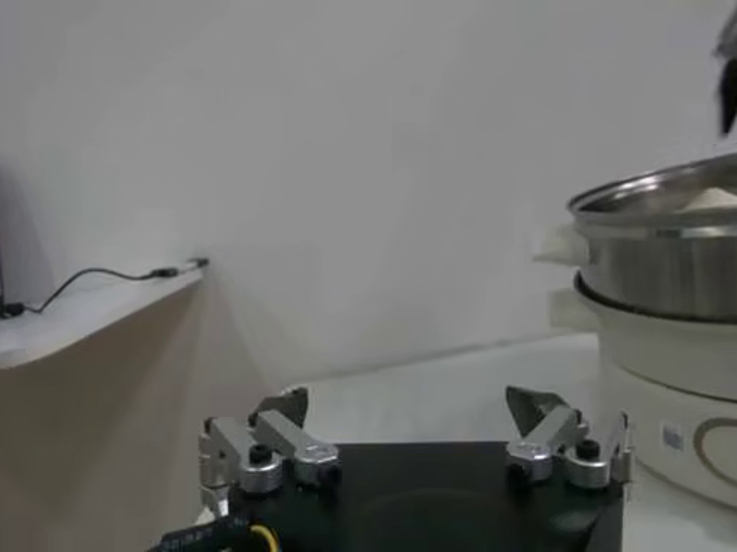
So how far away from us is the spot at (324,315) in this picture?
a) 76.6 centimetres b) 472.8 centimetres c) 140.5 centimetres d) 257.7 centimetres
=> a) 76.6 centimetres
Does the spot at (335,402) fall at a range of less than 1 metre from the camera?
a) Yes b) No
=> a) Yes
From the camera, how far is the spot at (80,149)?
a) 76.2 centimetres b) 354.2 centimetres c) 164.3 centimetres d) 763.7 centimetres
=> a) 76.2 centimetres
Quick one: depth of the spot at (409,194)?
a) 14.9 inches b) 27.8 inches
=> b) 27.8 inches
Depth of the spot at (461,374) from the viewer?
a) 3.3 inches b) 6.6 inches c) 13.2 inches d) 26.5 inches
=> d) 26.5 inches
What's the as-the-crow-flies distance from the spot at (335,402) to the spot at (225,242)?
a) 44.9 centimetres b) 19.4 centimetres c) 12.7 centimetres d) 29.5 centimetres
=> d) 29.5 centimetres
